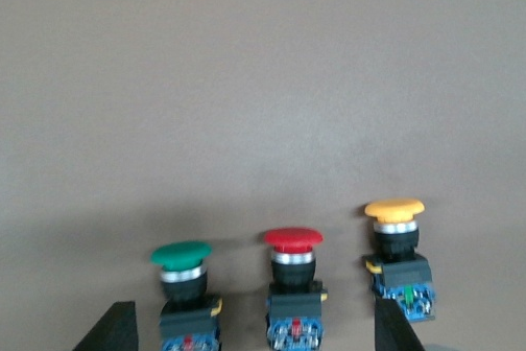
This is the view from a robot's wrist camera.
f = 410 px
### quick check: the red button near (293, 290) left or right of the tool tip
right

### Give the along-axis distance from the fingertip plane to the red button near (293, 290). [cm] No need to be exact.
9

